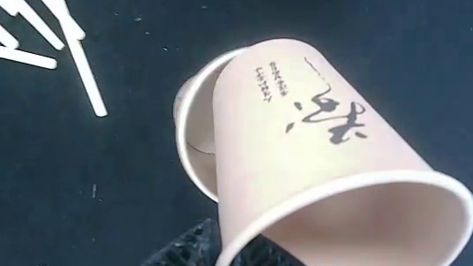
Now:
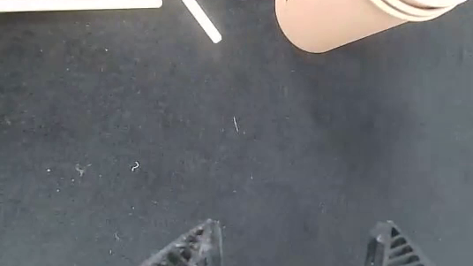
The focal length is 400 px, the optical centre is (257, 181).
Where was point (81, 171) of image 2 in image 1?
out of view
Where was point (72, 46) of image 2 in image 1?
out of view
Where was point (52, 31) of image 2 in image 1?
out of view
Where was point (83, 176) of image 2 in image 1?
out of view
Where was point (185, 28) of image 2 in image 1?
[73, 95]
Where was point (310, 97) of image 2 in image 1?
[178, 186]
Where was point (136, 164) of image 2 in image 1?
out of view
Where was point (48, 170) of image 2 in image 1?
out of view
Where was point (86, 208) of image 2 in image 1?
out of view
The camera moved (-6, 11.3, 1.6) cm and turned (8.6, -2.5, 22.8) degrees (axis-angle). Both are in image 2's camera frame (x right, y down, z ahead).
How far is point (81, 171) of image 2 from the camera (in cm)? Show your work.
Same point in image 1: out of view, so can't triangulate
Depth: about 20.7 cm
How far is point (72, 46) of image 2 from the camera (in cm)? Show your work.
Same point in image 1: out of view, so can't triangulate
Depth: about 20.4 cm
